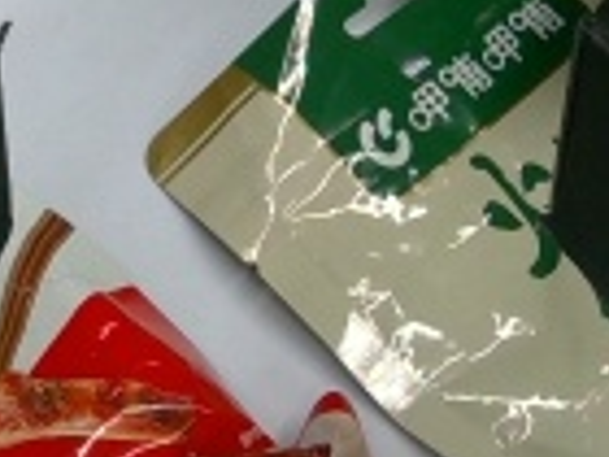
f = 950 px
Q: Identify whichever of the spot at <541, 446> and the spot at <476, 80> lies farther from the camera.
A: The spot at <476, 80>.
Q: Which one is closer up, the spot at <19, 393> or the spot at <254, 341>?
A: The spot at <19, 393>.
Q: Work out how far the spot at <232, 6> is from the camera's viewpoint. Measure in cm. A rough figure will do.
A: 23 centimeters.
